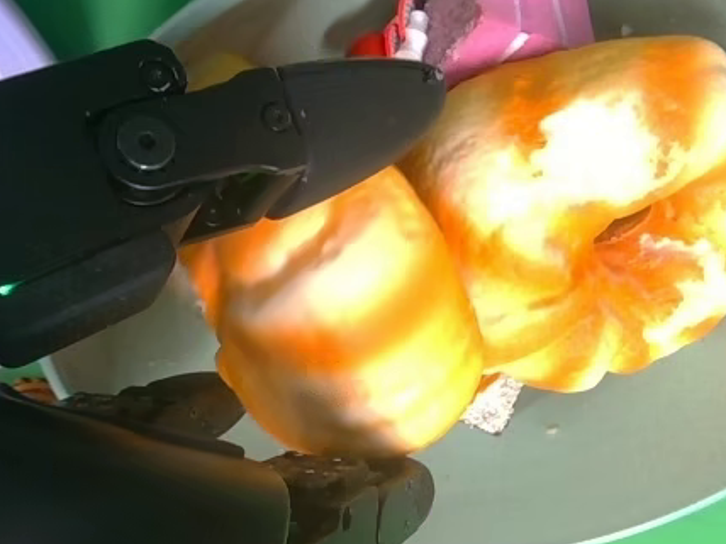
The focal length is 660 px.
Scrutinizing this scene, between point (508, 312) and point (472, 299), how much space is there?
1.0 cm

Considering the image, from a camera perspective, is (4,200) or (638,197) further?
(638,197)

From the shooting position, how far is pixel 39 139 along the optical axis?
0.244 feet

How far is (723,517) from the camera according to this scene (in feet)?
1.220

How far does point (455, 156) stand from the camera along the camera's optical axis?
0.481 ft

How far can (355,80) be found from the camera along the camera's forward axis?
0.329 ft

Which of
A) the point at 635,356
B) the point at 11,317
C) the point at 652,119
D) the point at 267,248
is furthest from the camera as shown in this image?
the point at 635,356

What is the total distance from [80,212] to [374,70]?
5.0 centimetres

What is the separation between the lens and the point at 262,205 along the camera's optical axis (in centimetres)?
9.8

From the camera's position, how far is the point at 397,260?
0.384ft

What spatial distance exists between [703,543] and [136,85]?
1.389 ft

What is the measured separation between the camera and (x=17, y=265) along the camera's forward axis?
0.231ft

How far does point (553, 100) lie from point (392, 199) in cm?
4.8

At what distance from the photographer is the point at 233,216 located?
0.323 feet

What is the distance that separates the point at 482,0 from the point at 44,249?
0.114 m

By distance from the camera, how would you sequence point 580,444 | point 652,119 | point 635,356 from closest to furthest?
1. point 652,119
2. point 635,356
3. point 580,444

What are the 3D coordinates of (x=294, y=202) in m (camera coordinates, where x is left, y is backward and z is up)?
(0.010, -0.100, 0.010)

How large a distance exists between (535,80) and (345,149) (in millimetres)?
66

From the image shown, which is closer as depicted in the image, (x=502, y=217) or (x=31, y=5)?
(x=502, y=217)

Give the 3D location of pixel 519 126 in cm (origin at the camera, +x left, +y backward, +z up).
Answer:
(-3.2, -14.4, 3.0)

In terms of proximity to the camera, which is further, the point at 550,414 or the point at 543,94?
the point at 550,414

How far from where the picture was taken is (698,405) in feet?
0.666

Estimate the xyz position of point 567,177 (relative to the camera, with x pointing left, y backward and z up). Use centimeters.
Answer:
(-4.3, -14.7, 2.0)
